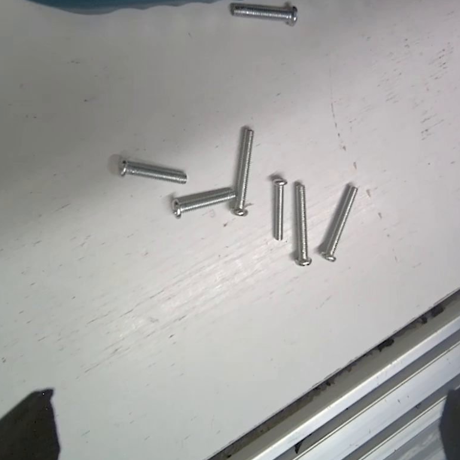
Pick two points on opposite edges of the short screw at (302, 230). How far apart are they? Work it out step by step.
Actual size ≈ 4.4 cm
Edges: (301, 183), (303, 265)
Size in pixels = √((303 - 301)² + (265 - 183)²) = 82 px
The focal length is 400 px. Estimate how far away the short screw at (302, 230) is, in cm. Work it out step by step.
Distance = focal length · actual size / size in pixels = 400 · 4.4 / 82 = 21.5 cm
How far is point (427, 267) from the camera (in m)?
0.262
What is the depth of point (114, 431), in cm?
21.4
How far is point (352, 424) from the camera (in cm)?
26.0
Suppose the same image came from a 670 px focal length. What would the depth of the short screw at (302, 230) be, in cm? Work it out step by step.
Distance = focal length · actual size / size in pixels = 670 · 4.4 / 82 = 36.0 cm
